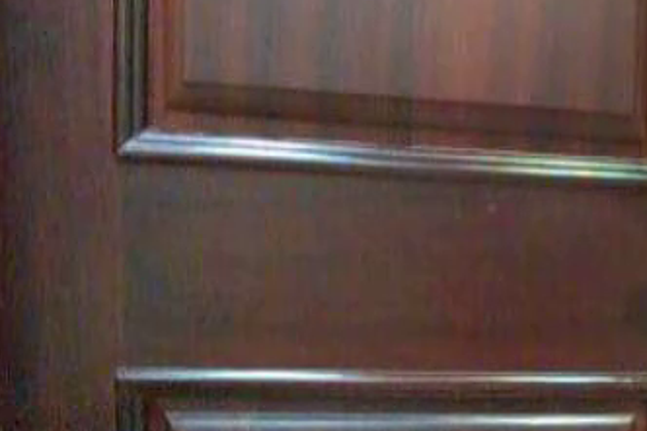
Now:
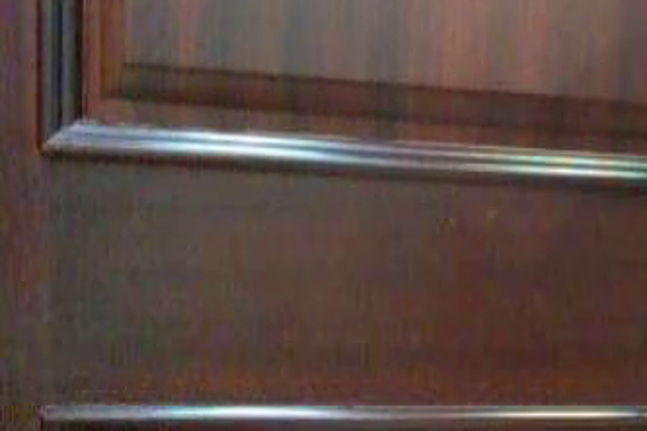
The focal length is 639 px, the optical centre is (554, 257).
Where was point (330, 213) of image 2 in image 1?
[356, 207]
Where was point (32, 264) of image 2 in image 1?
[106, 250]
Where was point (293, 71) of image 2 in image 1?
[325, 86]
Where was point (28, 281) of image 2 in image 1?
[103, 265]
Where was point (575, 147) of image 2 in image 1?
[565, 151]
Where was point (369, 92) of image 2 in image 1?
[389, 105]
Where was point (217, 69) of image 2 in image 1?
[261, 85]
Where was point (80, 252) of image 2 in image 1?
[146, 240]
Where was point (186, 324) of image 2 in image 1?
[234, 301]
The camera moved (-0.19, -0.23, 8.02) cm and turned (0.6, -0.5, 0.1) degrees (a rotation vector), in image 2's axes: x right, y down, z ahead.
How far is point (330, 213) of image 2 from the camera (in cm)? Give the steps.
Match in image 1: (356, 207)
Lens distortion: small, but non-square pixels can throw off triangulation
Depth by eye ~ 43.9 cm
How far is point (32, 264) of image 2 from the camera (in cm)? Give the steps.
Match in image 1: (106, 250)
Lens distortion: small
Corrected for the turn = (106, 250) rotated by (-0.6, 0.5, -0.1) degrees = (114, 257)
Disparity in x = 114 - 32 = 82 px
Pixels from centre = 114 - 554 = -440 px
Depth = (focal length * move right - pixels from centre * move ahead) / disparity = (639 * (-0.19) - (-440) * 8.02) / 82 = (-121.41 - (-3528.8)) / 82 = 3407.39 / 82 = 41.6 cm
